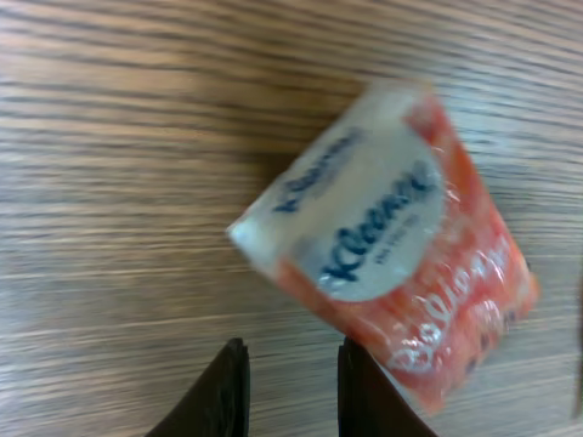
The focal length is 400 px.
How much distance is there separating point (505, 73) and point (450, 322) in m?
0.075

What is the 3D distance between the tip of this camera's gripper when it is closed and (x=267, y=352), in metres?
0.024

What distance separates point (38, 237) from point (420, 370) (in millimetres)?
91

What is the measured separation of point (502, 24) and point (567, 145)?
5.1cm

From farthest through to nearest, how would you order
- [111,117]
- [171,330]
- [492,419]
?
[492,419] > [171,330] > [111,117]

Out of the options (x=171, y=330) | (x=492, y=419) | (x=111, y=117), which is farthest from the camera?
(x=492, y=419)

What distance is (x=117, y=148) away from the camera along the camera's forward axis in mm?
86

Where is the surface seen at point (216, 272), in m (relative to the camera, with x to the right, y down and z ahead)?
(-0.019, 0.014, 0.103)

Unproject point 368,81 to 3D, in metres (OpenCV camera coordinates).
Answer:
(0.020, -0.035, 0.100)

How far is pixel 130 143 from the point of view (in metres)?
0.086

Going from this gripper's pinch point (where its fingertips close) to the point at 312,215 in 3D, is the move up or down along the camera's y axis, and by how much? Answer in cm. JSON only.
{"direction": "up", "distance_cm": 3.4}

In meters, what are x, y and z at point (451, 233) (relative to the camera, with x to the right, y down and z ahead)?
(0.034, 0.003, 0.083)

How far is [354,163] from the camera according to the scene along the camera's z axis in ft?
0.249

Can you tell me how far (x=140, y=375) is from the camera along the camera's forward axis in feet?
0.345

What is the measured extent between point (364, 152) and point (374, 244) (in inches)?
0.71

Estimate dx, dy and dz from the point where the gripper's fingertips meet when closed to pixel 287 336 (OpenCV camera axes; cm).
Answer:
(-0.1, 0.1, 2.2)

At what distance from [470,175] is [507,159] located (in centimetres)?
5.1

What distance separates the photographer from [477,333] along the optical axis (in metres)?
0.097

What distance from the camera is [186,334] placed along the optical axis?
0.348 feet

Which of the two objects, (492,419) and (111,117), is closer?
(111,117)

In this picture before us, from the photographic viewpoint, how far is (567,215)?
0.471ft

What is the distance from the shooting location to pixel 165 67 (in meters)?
0.084

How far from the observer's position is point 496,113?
11.7 centimetres

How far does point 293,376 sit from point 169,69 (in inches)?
3.72

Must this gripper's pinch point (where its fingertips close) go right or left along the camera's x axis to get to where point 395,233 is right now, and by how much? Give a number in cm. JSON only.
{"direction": "right", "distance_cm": 2.0}

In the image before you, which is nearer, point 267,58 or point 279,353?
point 267,58

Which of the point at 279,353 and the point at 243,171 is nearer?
the point at 243,171
